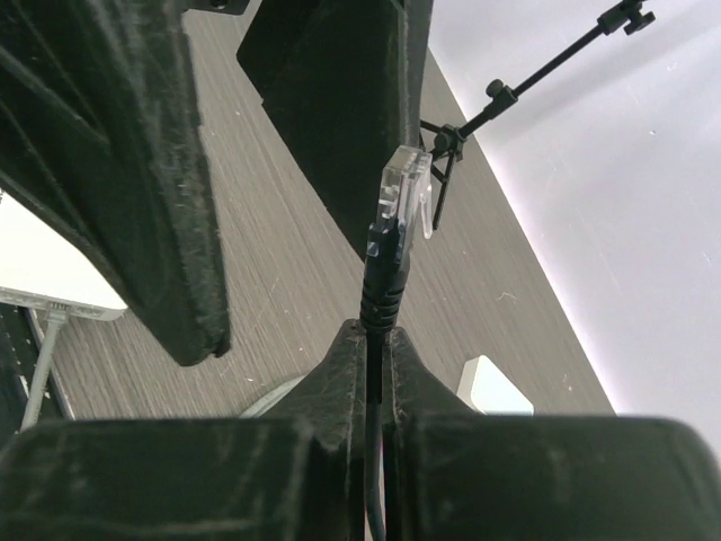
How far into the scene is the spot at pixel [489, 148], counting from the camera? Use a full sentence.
Judging by eye, the spot at pixel [489, 148] is 85.6 centimetres from the camera.
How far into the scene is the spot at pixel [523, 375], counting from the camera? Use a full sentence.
Judging by eye, the spot at pixel [523, 375] is 62.4 centimetres from the camera.
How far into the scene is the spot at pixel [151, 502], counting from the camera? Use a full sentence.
Judging by eye, the spot at pixel [151, 502] is 3.1 centimetres from the camera.
